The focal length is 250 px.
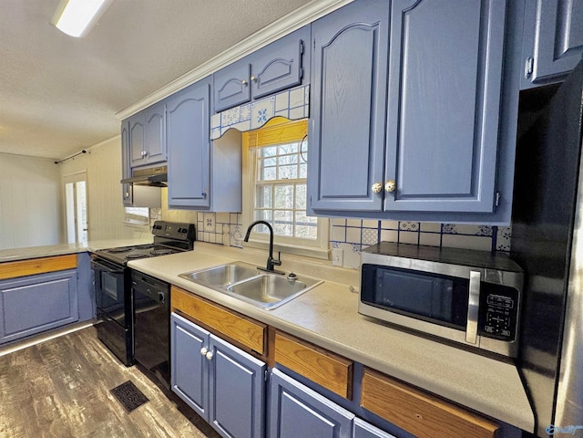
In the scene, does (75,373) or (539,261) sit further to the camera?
(75,373)

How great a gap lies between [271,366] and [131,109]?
266 cm

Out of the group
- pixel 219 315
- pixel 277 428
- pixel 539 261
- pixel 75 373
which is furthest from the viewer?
pixel 75 373

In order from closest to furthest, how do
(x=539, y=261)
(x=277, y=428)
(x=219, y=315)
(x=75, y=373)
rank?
(x=539, y=261), (x=277, y=428), (x=219, y=315), (x=75, y=373)

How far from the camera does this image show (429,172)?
2.94 feet

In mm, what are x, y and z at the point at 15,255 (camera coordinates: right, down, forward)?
(-2495, 326, 2230)

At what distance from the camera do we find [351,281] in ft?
4.69

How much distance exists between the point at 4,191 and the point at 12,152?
75 cm

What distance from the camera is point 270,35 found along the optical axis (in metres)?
1.33

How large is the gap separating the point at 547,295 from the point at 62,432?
2.40 metres

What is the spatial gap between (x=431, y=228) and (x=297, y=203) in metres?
0.88

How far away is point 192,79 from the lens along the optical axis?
1.83 m

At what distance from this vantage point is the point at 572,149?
1.65 ft

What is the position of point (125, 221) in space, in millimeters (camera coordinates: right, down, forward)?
(-2372, 32, 3514)

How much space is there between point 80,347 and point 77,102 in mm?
2310

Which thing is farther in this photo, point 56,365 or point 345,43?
point 56,365

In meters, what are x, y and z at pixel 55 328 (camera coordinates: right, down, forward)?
(-2.36, 1.09, 2.46)

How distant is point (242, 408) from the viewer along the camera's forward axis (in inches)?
46.9

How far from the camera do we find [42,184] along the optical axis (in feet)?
17.2

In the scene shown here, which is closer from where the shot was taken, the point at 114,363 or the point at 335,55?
the point at 335,55

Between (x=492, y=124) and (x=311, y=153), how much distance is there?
69 cm

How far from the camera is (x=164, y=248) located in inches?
98.0

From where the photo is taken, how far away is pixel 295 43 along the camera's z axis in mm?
1259
